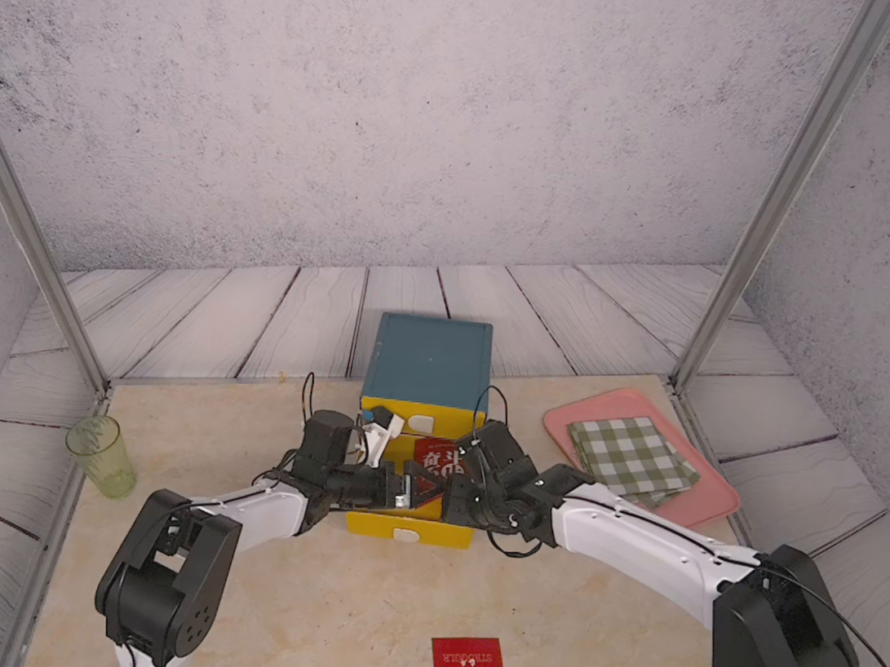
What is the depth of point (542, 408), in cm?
118.9
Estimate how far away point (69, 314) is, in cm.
112.2
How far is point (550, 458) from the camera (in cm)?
111.8
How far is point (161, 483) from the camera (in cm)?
108.3
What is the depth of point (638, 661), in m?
0.878
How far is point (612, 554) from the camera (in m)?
0.569
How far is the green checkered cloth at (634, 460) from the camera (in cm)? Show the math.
Edges: (599, 418), (670, 501)
Real size ≈ 18.9 cm
Size in the image = √((670 − 599)² + (501 − 418)²) = 109 px
Focal length ≈ 620 px
Depth = focal length × real size / size in the image = 620 × 18.9 / 109 = 107.5 cm
